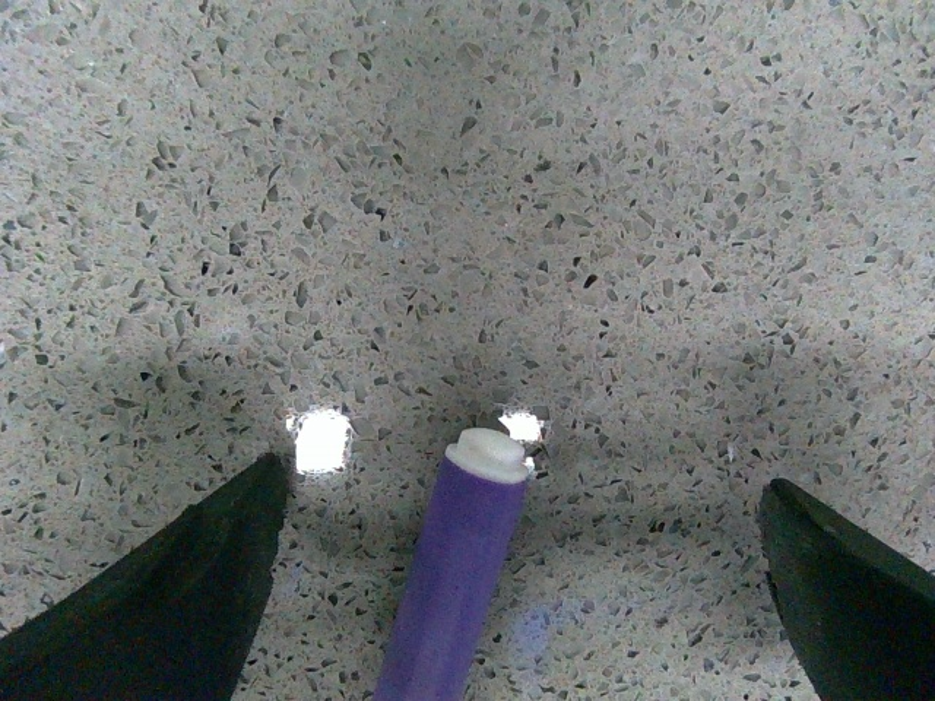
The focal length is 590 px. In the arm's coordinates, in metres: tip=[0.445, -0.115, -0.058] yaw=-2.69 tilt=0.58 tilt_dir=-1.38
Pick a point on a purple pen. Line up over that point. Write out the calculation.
Purple pen: at (475, 504)
Where the gripper would land: (518, 481)
Gap right in the image ≈ -0.008 m
Gap up in the image ≈ -0.003 m
Image right, in the arm's axes = (cos(yaw), sin(yaw)) = (cos(-2.69), sin(-2.69)) = (-0.900, -0.436)
Image up, in the arm's axes = (-sin(yaw), cos(yaw)) = (0.436, -0.900)
Move = gap right × image right + gap up × image up = -0.008 × (-0.900, -0.436) + (-0.003) × (0.436, -0.900) = (0.006, 0.006) m
Goal = tip + move = (0.445, -0.115) + (0.006, 0.006) = (0.451, -0.109) m
Distance to move = √(0.006² + 0.006²) = 0.008 m
Already lined up (within 0.02 m)? 0.008 < 0.02, so yes
